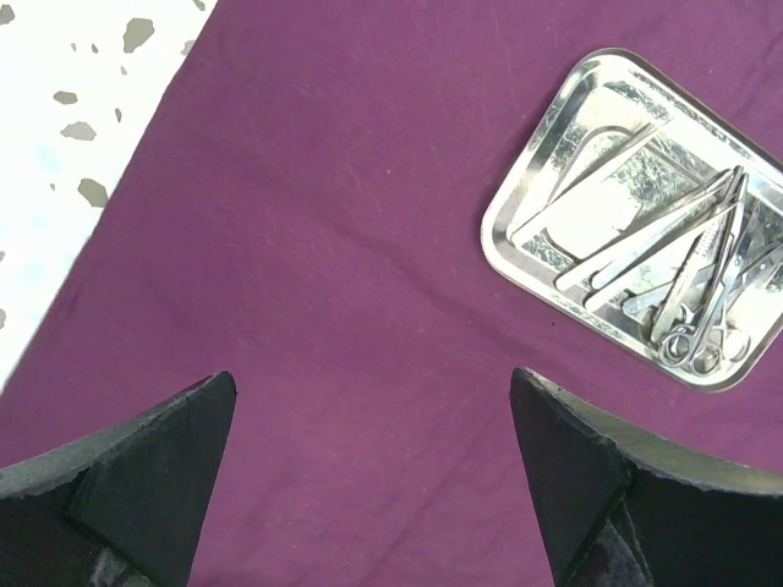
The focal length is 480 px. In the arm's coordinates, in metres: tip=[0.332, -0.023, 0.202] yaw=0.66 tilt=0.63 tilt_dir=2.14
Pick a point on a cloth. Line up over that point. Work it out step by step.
Cloth: pixel (284, 241)
Where the gripper would land: (365, 274)
Offset right in the picture: about -0.055 m
Offset up in the picture: about 0.024 m
Picture right, in the arm's axes = (cos(yaw), sin(yaw)) = (cos(0.66), sin(0.66)) = (0.790, 0.613)
Picture up, in the arm's axes = (-sin(yaw), cos(yaw)) = (-0.613, 0.790)
Move = offset right * picture right + offset up * picture up = -0.055 * (0.790, 0.613) + 0.024 * (-0.613, 0.790) = (-0.058, -0.015) m
New position = tip + move = (0.332, -0.023) + (-0.058, -0.015) = (0.274, -0.038) m
Length of the move = sqrt((-0.058)^2 + (-0.015)^2) = 0.060 m
Lined up before the move (within 0.02 m)? 0.060 >= 0.02, so no
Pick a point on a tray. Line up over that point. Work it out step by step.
Tray: pixel (613, 92)
Where the gripper would land: (365, 274)
Offset right in the picture: about 0.167 m
Offset up in the picture: about 0.124 m
Picture right, in the arm's axes = (cos(yaw), sin(yaw)) = (cos(0.66), sin(0.66)) = (0.790, 0.613)
Picture up, in the arm's axes = (-sin(yaw), cos(yaw)) = (-0.613, 0.790)
Move = offset right * picture right + offset up * picture up = 0.167 * (0.790, 0.613) + 0.124 * (-0.613, 0.790) = (0.056, 0.200) m
New position = tip + move = (0.332, -0.023) + (0.056, 0.200) = (0.388, 0.177) m
Length of the move = sqrt(0.056^2 + 0.200^2) = 0.208 m
Lined up before the move (within 0.02 m)? 0.208 >= 0.02, so no
